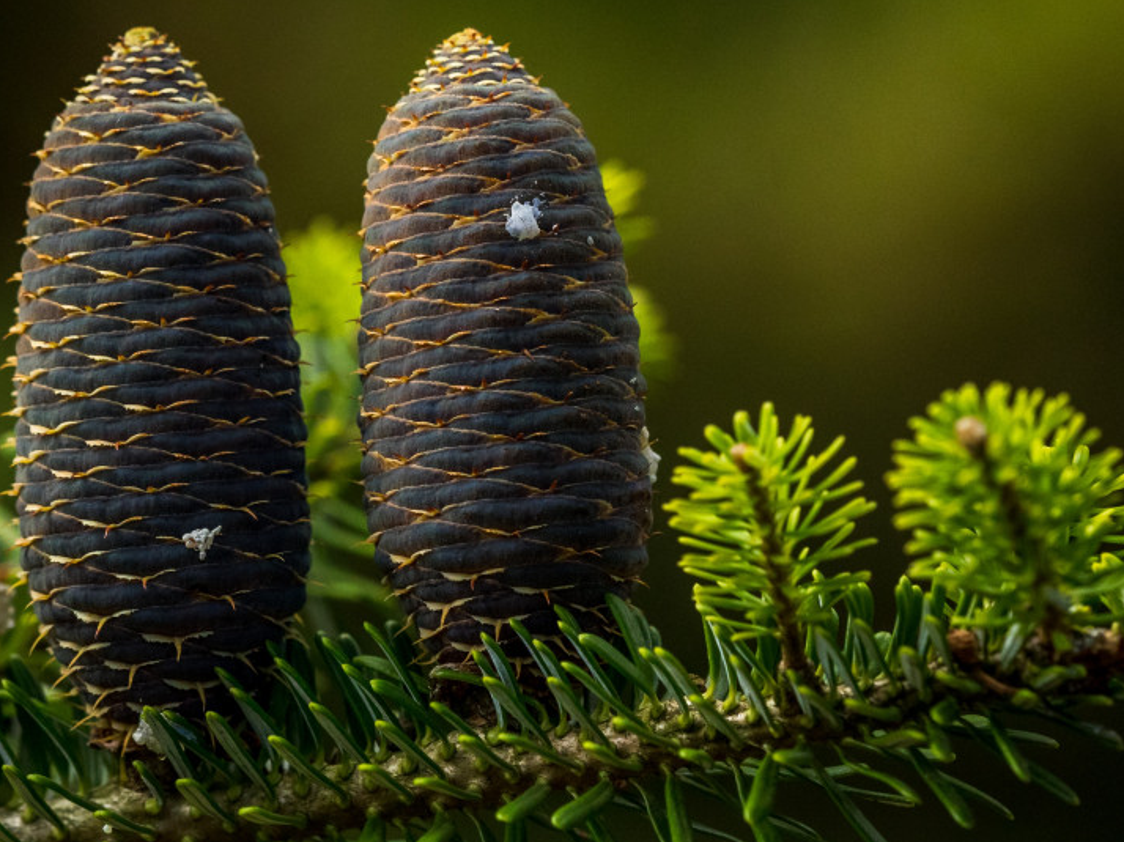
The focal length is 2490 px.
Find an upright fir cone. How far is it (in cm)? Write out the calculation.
Position in the image: (158, 394)
Edges: (147, 30), (167, 705)
Span in pixels = √((167 - 147)² + (705 - 30)²) = 675 px
True span ≈ 6.5 cm
Depth = focal length · true span / span in pixels = 2490 · 6.5 / 675 = 24.0 cm
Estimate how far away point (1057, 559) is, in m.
0.206
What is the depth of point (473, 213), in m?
0.240
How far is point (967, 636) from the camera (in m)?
0.216
